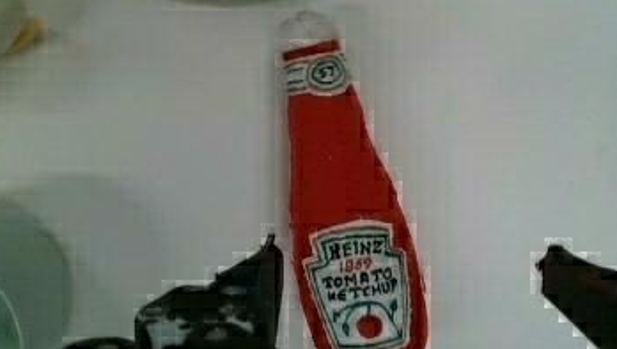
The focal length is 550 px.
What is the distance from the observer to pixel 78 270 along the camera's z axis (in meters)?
0.334

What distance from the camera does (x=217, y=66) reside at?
345 millimetres

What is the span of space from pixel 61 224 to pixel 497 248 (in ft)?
0.875

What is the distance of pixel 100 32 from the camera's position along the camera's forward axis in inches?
13.50

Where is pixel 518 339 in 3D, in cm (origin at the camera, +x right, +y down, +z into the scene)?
(12.5, 9.8, 33.1)

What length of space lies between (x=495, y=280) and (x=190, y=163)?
19.9 cm

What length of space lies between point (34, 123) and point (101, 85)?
47mm

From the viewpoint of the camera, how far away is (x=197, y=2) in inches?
13.60

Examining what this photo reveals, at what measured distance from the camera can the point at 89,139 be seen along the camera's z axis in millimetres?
339

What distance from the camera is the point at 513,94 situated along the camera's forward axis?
34.5cm

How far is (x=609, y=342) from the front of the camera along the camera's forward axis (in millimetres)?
137

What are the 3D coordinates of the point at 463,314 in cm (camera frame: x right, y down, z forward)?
(9.3, 8.4, 33.1)

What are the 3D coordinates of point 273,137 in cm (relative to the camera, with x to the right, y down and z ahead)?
(-2.2, -2.3, 34.3)

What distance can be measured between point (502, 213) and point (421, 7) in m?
0.138

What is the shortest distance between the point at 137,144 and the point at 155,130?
0.046 feet

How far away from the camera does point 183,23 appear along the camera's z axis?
34.5cm

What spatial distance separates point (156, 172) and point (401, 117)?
6.13 inches

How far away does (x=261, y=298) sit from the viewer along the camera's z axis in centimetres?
11.9
